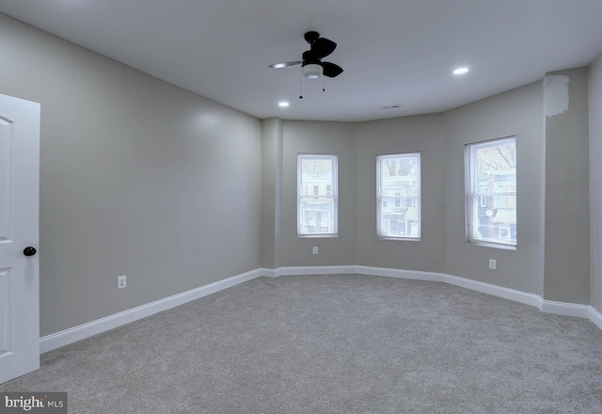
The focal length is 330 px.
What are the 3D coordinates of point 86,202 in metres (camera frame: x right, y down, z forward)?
(-2.00, -0.04, 3.02)

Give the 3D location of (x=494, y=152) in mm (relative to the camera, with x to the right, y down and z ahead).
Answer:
(2679, -749, 4512)

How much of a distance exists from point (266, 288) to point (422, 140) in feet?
11.1

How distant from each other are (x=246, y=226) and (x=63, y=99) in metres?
2.95

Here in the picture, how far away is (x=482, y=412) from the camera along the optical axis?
6.37 ft

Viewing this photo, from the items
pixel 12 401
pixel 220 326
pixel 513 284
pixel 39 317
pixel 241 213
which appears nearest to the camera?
pixel 12 401

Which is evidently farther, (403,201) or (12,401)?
(403,201)

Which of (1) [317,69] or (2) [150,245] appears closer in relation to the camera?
(1) [317,69]

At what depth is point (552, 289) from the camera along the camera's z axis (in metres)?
3.68

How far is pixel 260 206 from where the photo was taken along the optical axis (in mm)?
5555

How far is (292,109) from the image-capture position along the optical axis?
4.97 metres

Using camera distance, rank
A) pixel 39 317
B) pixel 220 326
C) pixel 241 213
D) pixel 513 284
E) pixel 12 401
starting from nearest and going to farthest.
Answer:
pixel 12 401 → pixel 39 317 → pixel 220 326 → pixel 513 284 → pixel 241 213

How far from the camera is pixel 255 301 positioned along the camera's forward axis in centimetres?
411

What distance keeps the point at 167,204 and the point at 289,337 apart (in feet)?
6.92

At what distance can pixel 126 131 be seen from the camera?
134 inches

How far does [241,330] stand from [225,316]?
0.47m

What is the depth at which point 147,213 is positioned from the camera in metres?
3.62

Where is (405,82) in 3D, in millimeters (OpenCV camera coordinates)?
(1245, -1480, 3865)

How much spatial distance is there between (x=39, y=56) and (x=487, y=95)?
4982 mm

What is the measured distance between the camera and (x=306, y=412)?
1.94m

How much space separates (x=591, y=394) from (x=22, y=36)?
4875mm

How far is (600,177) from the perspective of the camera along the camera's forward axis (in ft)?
10.7
